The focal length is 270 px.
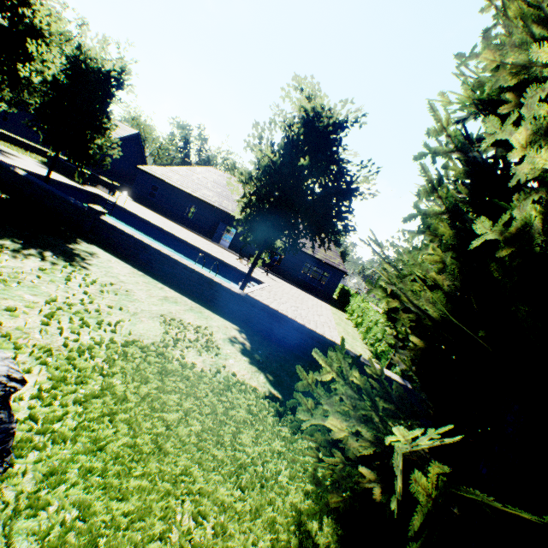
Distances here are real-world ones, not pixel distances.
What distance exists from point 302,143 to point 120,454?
9.01 m

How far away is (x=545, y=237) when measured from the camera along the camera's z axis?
2.35 m

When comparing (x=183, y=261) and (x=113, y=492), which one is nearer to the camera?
(x=113, y=492)

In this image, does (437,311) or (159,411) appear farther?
(159,411)

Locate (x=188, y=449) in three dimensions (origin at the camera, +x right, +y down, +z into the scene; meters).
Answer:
(-0.96, 1.97, 3.09)

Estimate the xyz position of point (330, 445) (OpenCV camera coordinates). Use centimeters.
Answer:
(74, 226, 361)

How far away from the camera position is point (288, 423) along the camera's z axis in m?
4.58

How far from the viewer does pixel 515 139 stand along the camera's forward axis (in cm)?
242

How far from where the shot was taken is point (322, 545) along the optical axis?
284 centimetres

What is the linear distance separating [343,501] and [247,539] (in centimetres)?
96

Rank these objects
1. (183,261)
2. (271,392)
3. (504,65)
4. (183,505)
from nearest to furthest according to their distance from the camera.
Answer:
(183,505), (504,65), (271,392), (183,261)

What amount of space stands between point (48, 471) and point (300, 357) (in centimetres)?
646

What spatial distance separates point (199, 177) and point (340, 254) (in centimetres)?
4195

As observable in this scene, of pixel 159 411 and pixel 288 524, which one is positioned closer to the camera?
pixel 288 524

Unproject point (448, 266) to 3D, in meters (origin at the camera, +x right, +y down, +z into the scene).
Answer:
(1.87, -0.08, 2.94)

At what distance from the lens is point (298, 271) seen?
2819cm

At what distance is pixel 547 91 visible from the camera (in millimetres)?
2270

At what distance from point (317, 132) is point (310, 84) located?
1333mm

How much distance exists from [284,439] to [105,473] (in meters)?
2.46

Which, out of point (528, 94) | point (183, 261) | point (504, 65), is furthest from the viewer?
point (183, 261)

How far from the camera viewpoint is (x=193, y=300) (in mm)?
8250

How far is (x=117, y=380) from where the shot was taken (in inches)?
145

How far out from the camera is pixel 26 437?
2438 millimetres
